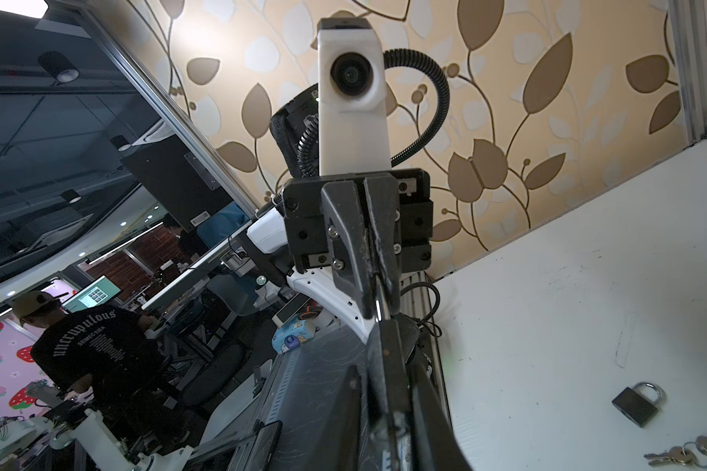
Relative to the photo, should the black padlock near (636, 403) be pushed down or up so it arrives at the small silver key near (380, 303)?
Answer: up
Look at the small silver key near (380, 303): is the black padlock near (636, 403) to its left or its right in the photo?
Answer: right
Which way does the black padlock near (636, 403) need to move relative to the camera to reach the small silver key near (380, 303), farther or closer?
Answer: closer
